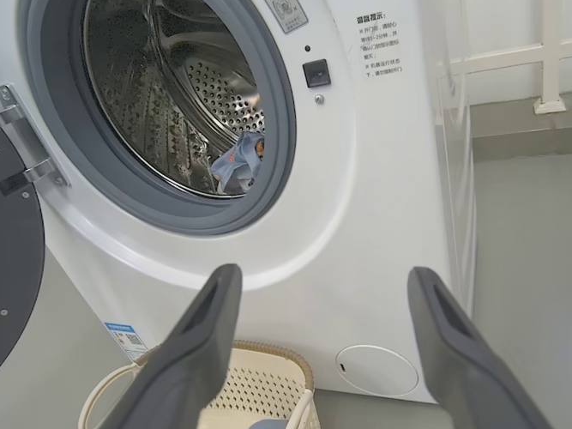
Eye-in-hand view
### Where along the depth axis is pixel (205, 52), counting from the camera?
79.5 cm

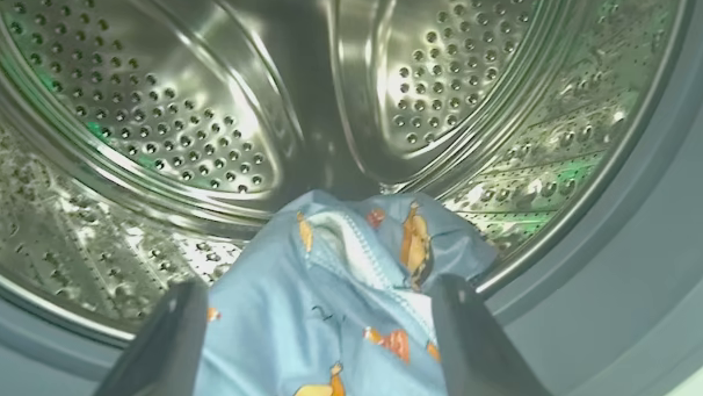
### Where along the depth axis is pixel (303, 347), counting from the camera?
20.9 cm

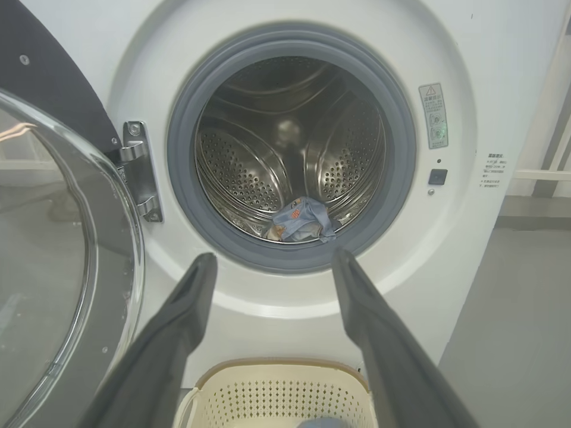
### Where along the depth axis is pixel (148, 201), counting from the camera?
41.0 cm

